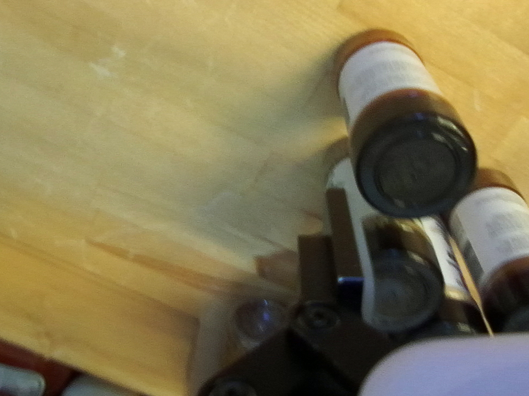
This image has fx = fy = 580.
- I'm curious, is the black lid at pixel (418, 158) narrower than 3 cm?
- Nope.
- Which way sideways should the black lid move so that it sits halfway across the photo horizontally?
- Left.
